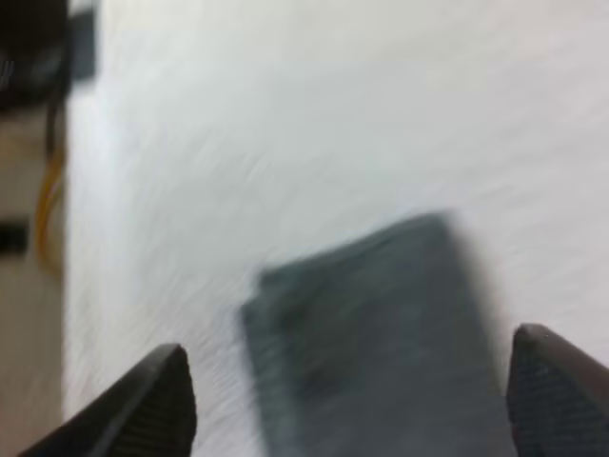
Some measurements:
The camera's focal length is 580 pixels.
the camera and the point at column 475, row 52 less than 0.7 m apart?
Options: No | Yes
Yes
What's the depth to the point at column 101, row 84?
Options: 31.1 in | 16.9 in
16.9 in
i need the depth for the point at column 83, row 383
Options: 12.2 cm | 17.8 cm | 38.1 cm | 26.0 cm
38.1 cm
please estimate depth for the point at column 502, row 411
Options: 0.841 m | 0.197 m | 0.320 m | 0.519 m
0.320 m
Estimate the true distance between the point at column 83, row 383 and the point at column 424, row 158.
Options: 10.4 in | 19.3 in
10.4 in
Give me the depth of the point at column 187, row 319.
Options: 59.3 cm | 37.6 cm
37.6 cm
